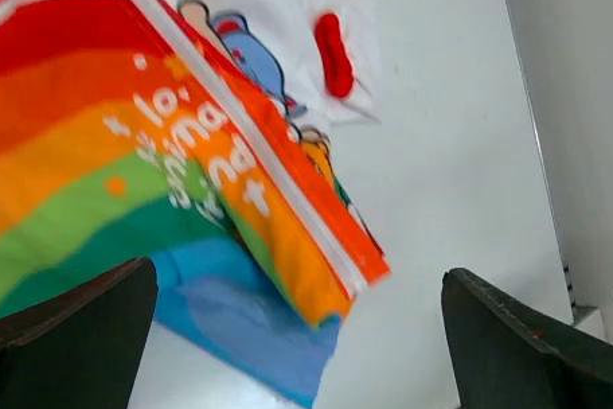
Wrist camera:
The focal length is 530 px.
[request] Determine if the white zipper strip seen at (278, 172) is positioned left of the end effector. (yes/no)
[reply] yes
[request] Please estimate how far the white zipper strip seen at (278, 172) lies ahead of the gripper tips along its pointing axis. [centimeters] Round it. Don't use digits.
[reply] twenty centimetres
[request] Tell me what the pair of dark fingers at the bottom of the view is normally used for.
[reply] They are used for gripping and picking up objects.
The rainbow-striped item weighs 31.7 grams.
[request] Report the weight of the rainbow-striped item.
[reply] 31.7 grams
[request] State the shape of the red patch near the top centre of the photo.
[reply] It is an elongated shape with rounded ends.
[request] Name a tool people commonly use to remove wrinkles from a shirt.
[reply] A clothes iron
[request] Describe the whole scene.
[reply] A brightly coloured, rainbow-striped item with white lettering and cartoon pictures lies on a pale, smooth surface. Two dark gripper fingers reach in from the lower left and lower right.
